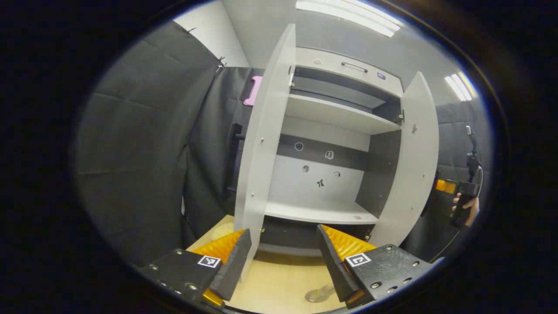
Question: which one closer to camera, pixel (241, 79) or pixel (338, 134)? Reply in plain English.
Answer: Pixel (338, 134) sits closer.

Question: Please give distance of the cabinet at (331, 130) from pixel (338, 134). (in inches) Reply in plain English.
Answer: It comes to 1.7 inches.

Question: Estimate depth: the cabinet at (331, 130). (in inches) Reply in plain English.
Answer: The cabinet at (331, 130) sits about 27.3 inches away.

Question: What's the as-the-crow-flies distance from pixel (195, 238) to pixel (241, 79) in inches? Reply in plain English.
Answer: Best guess: 65.1 inches.

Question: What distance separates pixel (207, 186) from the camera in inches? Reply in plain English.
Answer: Approximately 35.7 inches.

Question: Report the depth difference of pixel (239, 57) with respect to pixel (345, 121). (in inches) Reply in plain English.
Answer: It's 50.8 inches deeper.

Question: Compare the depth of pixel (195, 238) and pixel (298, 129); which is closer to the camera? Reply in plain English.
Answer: Pixel (298, 129) is in front.

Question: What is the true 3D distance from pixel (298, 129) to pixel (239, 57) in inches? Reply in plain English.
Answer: Around 95.5 inches, point to point.

